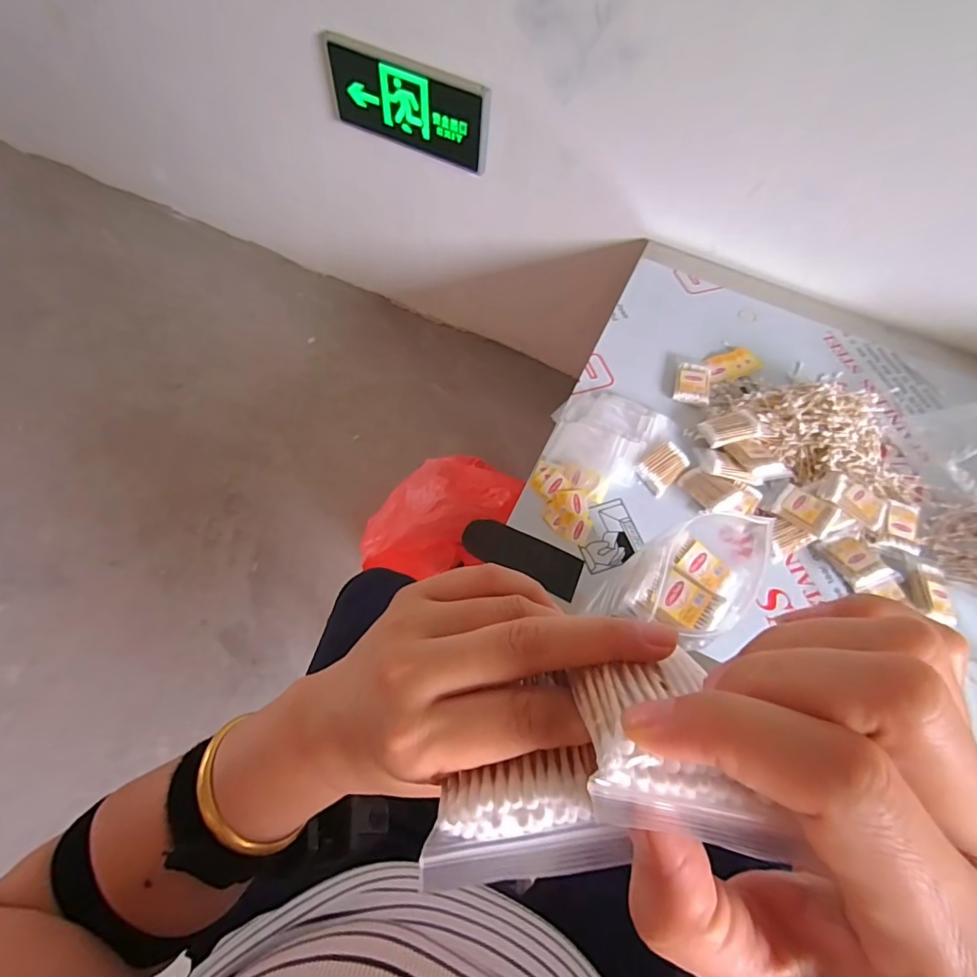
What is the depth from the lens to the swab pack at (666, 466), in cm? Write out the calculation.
Opposite edges: (680, 448), (644, 484)
True span across the view ≈ 7.4 cm
Apparent span = √((680 - 644)² + (484 - 448)²) = 51 px
Focal length ≈ 490 px
Depth = focal length · true span / apparent span = 490 · 7.4 / 51 = 71.1 cm
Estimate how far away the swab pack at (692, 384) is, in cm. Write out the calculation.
Opposite edges: (692, 363), (692, 405)
True span across the view ≈ 6.9 cm
Apparent span = 405 - 363 = 42 px
Depth = focal length · true span / apparent span = 490 · 6.9 / 42 = 80.5 cm
